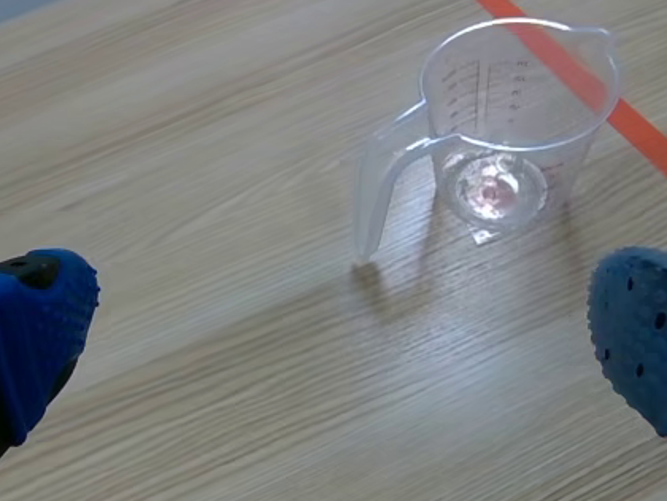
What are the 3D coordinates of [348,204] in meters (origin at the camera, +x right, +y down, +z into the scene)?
(0.009, -0.028, 0.385)

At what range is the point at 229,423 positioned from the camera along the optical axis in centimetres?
31.7

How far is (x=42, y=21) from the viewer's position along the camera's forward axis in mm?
538

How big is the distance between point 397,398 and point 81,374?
175mm

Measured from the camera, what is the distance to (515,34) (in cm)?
33.3

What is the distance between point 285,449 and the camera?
30.6 cm

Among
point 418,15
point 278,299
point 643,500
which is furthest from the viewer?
point 418,15

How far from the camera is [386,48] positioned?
461 mm

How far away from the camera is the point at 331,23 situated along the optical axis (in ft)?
1.59

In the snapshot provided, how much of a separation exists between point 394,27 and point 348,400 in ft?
0.96

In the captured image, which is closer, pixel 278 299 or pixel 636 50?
pixel 278 299

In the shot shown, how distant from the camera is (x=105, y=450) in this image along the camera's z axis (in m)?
0.32

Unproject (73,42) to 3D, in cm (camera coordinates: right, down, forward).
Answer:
(-22.0, -17.7, 51.4)

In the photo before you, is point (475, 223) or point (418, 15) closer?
point (475, 223)

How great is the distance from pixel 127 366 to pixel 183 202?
0.12 metres

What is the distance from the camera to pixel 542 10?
1.521 ft

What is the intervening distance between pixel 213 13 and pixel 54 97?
14.6cm

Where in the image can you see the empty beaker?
[513,121]
